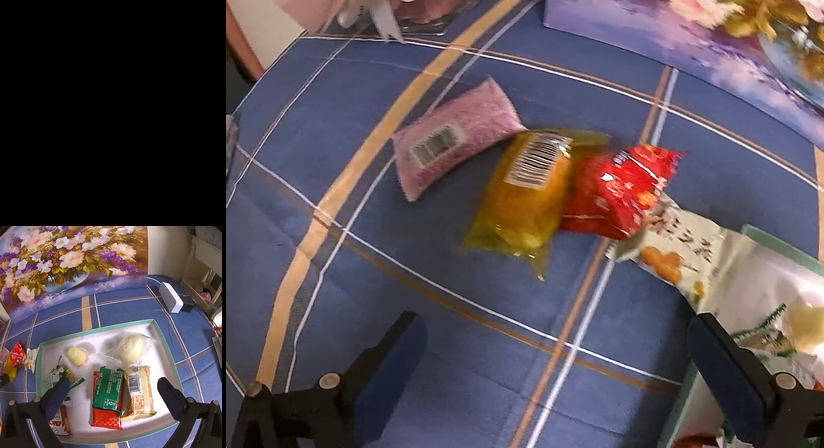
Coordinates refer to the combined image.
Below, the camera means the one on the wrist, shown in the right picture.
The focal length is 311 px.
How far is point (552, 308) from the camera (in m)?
0.190
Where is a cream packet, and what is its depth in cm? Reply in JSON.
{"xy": [683, 255], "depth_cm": 17.6}
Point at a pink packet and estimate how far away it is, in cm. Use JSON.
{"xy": [455, 137], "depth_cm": 20.3}
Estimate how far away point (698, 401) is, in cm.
16.0
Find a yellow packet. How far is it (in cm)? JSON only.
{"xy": [523, 195], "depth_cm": 17.1}
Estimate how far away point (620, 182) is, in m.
0.172
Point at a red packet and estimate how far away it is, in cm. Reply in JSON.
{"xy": [617, 192], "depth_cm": 17.2}
